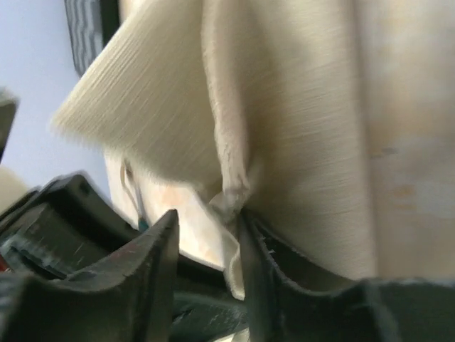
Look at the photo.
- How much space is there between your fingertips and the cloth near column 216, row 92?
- 6.2 cm
